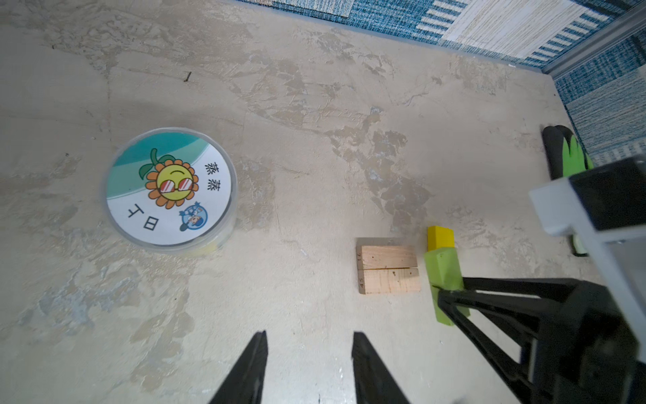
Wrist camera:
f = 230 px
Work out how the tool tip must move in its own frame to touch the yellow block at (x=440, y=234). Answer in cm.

right 17.7 centimetres, then down 9.0 centimetres, then forward 18.2 centimetres

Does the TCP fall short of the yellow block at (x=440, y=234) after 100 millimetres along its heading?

yes

